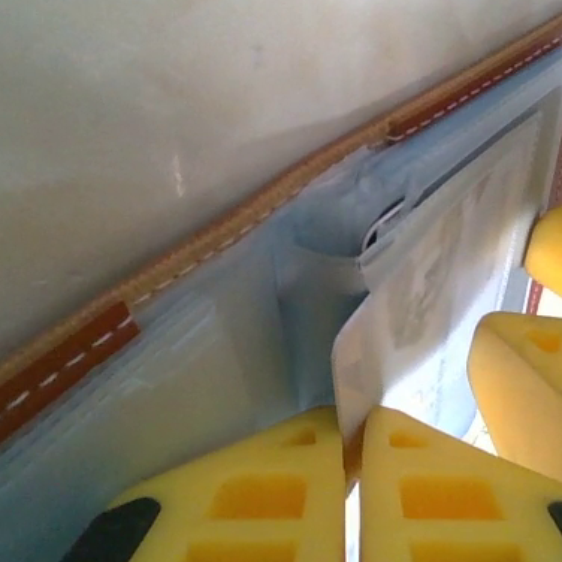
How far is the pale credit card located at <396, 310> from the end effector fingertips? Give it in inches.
0.9 in.

